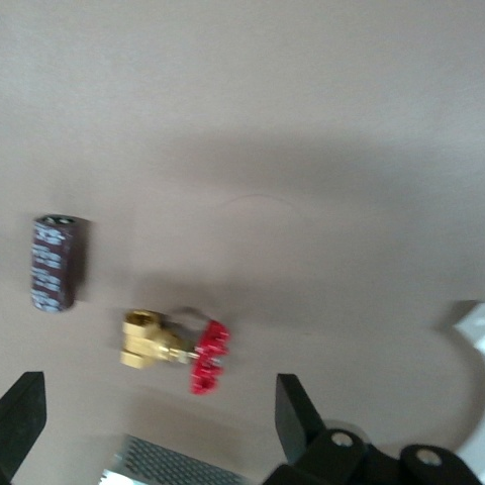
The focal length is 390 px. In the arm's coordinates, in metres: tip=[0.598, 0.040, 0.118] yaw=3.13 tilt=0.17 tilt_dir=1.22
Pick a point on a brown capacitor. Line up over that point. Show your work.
Brown capacitor: at (55, 231)
Going straight down, the gripper lands at: (180, 290)
Error right in the image: about -0.077 m
Error up in the image: about 0.050 m
Image right, in the arm's axes = (cos(yaw), sin(yaw)) = (cos(3.13), sin(3.13)) = (-1.000, 0.012)
Image up, in the arm's axes = (-sin(yaw), cos(yaw)) = (-0.012, -1.000)
Move = error right * image right + error up * image up = -0.077 * (-1.000, 0.012) + 0.050 * (-0.012, -1.000) = (0.076, -0.051) m
New position = tip + move = (0.598, 0.040) + (0.076, -0.051) = (0.674, -0.011) m
Distance to move = sqrt(0.076^2 + (-0.051)^2) = 0.092 m
Lined up to begin with (within 0.02 m)? 0.092 >= 0.02, so no
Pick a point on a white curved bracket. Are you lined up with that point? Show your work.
White curved bracket: at (481, 327)
Going straight down, the gripper lands at: (180, 290)
Error right in the image: about 0.202 m
Error up in the image: about -0.021 m
Image right, in the arm's axes = (cos(yaw), sin(yaw)) = (cos(3.13), sin(3.13)) = (-1.000, 0.012)
Image up, in the arm's axes = (-sin(yaw), cos(yaw)) = (-0.012, -1.000)
Move = error right * image right + error up * image up = 0.202 * (-1.000, 0.012) + (-0.021) * (-0.012, -1.000) = (-0.202, 0.023) m
New position = tip + move = (0.598, 0.040) + (-0.202, 0.023) = (0.396, 0.063) m
Distance to move = sqrt((-0.202)^2 + 0.023^2) = 0.203 m
Lined up (within 0.02 m)? 0.203 >= 0.02, so no
